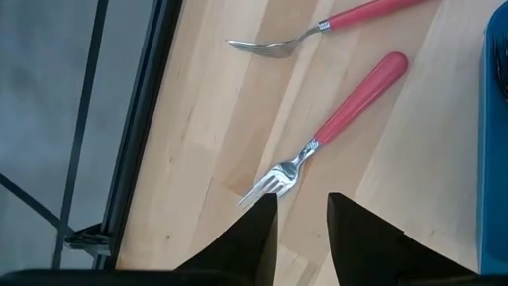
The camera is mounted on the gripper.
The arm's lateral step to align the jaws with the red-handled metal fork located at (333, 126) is 4.3 centimeters right.
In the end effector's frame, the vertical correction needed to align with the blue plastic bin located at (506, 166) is 3.5 centimeters down.
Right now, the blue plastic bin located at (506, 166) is 20.2 centimeters from the gripper tips.
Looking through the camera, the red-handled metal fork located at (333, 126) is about 27.7 centimeters away.
